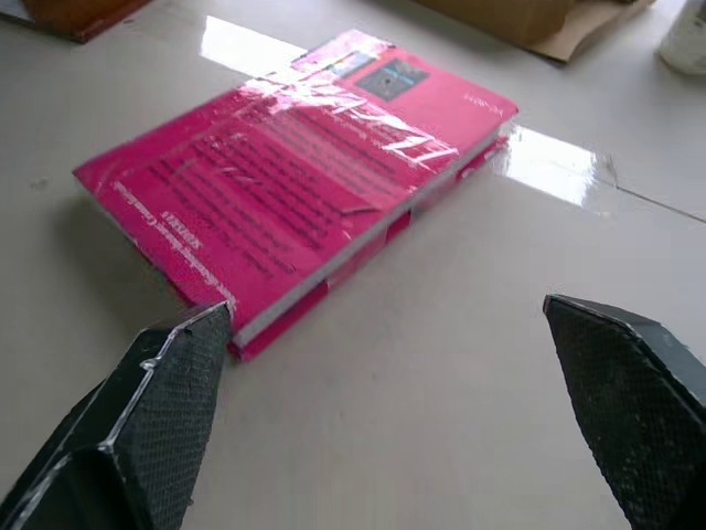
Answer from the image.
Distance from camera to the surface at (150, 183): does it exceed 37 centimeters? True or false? false
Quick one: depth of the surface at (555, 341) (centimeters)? 9.7 centimeters
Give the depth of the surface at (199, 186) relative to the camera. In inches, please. 8.2 inches
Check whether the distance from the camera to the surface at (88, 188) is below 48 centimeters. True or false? true
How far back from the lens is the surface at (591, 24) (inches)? 13.9 inches
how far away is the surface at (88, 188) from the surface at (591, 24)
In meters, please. 0.392 meters
